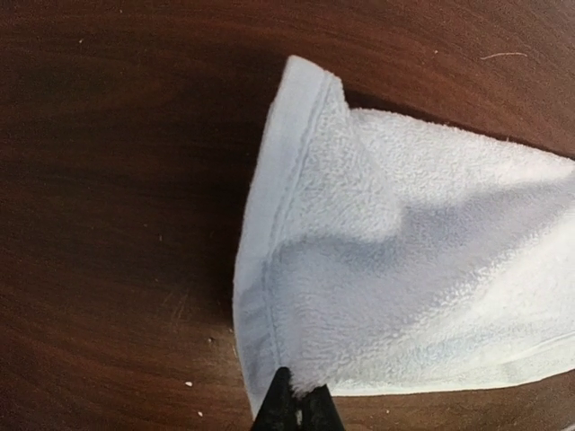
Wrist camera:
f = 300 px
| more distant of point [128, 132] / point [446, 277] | Point [446, 277]. |
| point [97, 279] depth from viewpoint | 5.0 in. |
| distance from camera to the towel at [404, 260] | 5.7 in. |
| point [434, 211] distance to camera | 5.8 in. |
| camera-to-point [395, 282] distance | 5.6 in. |
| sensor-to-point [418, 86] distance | 5.5 in. |
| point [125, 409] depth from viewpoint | 5.4 in. |
